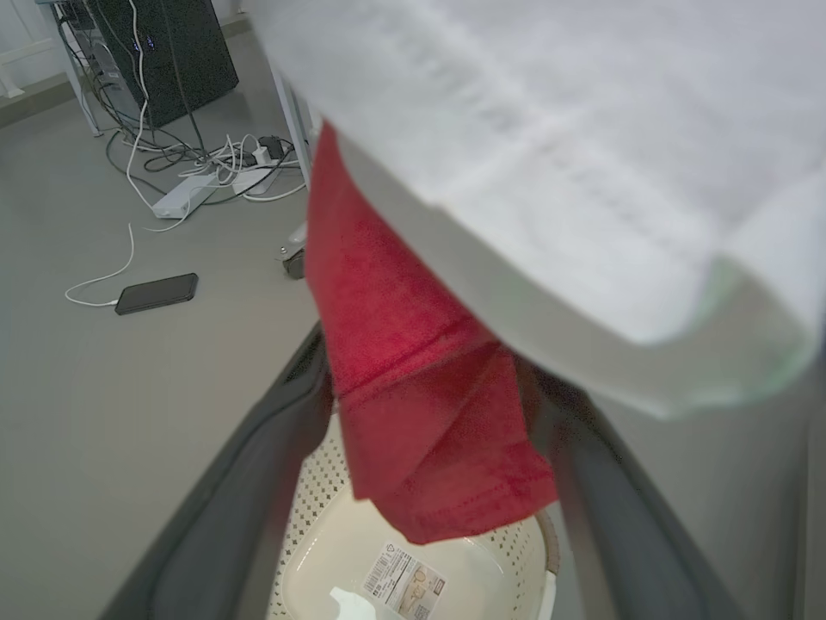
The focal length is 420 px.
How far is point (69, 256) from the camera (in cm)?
103.8
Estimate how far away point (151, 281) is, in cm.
92.7
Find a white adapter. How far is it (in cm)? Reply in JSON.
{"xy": [173, 207], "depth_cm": 111.0}
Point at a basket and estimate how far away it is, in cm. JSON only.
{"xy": [356, 573], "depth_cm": 47.7}
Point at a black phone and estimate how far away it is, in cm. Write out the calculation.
Location: (157, 294)
Edge pixels: (117, 302), (195, 285)
Span in pixels = √((195 − 117)² + (302 − 285)²) = 80 px
Real span ≈ 17.1 cm
Distance = focal length × real span / span in pixels = 420 × 17.1 / 80 = 89.8 cm
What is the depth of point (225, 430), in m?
0.64
